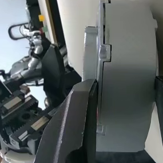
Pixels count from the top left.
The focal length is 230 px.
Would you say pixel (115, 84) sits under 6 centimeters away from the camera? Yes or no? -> No
